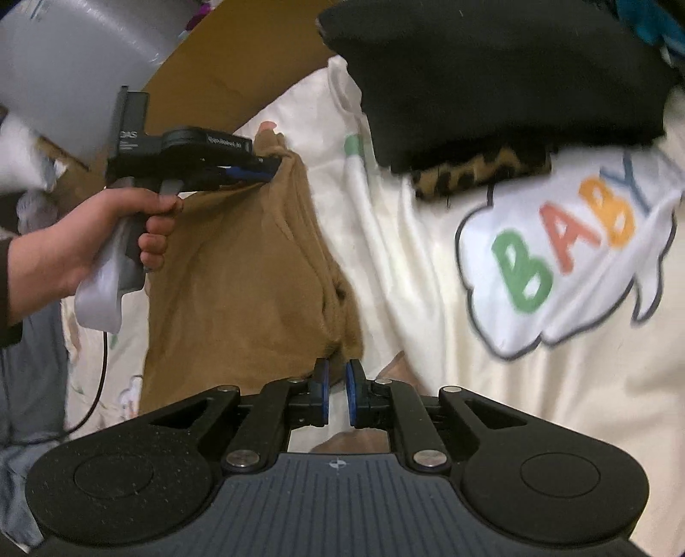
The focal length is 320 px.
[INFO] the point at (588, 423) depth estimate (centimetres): 10
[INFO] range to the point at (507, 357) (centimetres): 14
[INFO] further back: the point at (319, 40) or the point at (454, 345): point at (319, 40)
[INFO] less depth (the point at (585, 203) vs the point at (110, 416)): point at (585, 203)
